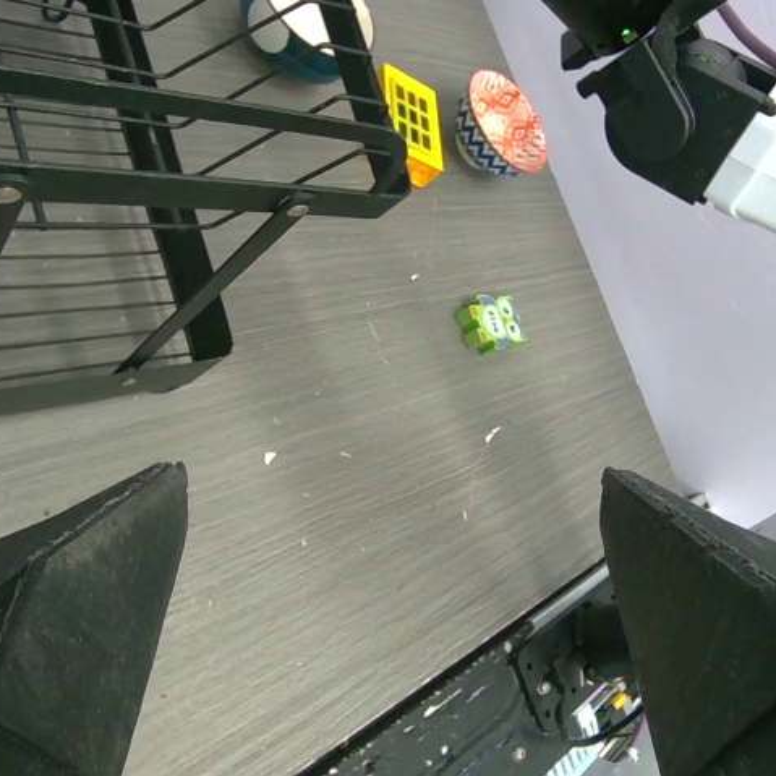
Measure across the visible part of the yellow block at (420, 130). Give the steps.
True size ≈ 10.6 cm
Opposite edges: (404, 74), (434, 178)
Apparent size = √((434 - 404)² + (178 - 74)²) = 108 px
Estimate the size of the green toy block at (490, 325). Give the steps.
True size ≈ 5.4 cm
Opposite edges: (480, 295), (498, 348)
Apparent size = √((498 - 480)² + (348 - 295)²) = 56 px
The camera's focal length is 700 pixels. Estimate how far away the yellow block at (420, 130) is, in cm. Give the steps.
Distance = focal length · true size / apparent size = 700 · 10.6 / 108 = 68.7 cm
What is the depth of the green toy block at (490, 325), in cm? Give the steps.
Distance = focal length · true size / apparent size = 700 · 5.4 / 56 = 67.5 cm
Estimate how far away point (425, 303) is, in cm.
63.4
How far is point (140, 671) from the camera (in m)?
0.12
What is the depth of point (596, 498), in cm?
70.7
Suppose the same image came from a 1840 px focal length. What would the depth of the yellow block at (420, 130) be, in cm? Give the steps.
Distance = focal length · true size / apparent size = 1840 · 10.6 / 108 = 180.6 cm
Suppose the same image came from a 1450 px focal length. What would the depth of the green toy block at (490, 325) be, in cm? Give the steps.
Distance = focal length · true size / apparent size = 1450 · 5.4 / 56 = 139.8 cm
